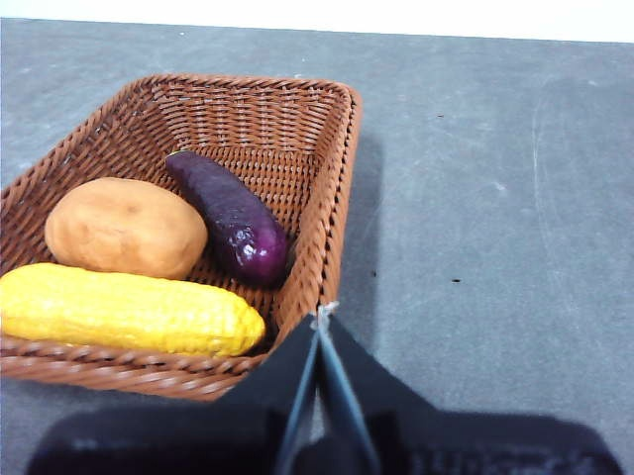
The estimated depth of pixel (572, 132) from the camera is 17.2 inches.
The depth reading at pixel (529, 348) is 9.8 inches.
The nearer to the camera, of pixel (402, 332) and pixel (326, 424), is pixel (326, 424).
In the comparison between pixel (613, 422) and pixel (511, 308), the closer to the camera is pixel (613, 422).
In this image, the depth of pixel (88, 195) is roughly 9.3 inches.
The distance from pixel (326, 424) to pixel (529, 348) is 7.0 inches.
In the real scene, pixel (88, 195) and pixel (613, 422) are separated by 11.4 inches, point to point.
